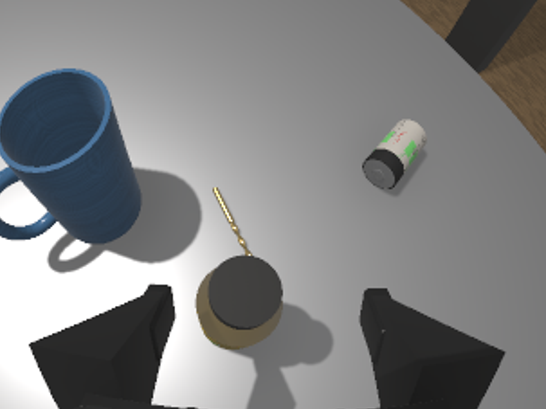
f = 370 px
Query: If the jaws kept going straight ahead, would they pass within 1.9 centimeters of the drill bit?
A. Yes
B. No
Result: B
Query: What's the distance between the gripper's fingertips and the battery?
A. 19.8 centimeters
B. 41.9 centimeters
C. 88.5 centimeters
Result: A
Query: How would the gripper need to translate, in its own coordinates, for its tips to touch the mug?
A. 9.9 centimeters left, 3.2 centimeters up and 5.2 centimeters forward
B. 9.9 centimeters right, 3.2 centimeters up and 5.2 centimeters forward
C. 9.9 centimeters left, 3.2 centimeters down and 5.2 centimeters forward
D. 9.9 centimeters right, 3.2 centimeters down and 5.2 centimeters forward
Result: A
Query: How far do the fingertips need to slide left or right to match up with the bottle, in cm?
Result: 1.1 centimeters left.
